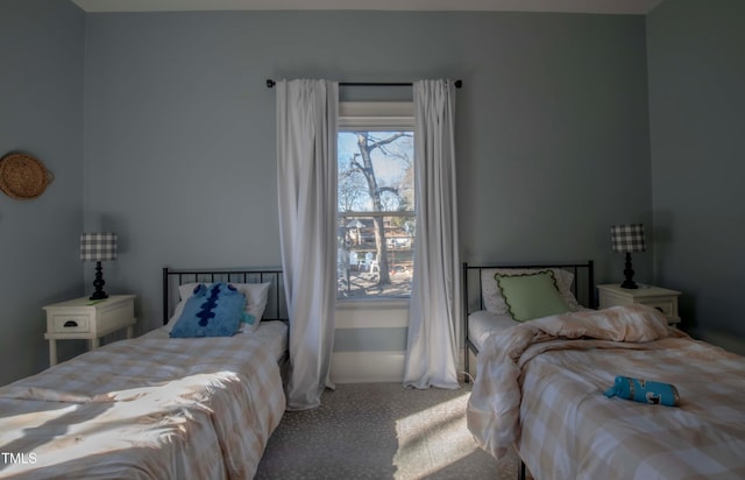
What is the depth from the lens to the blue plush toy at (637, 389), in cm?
119.1
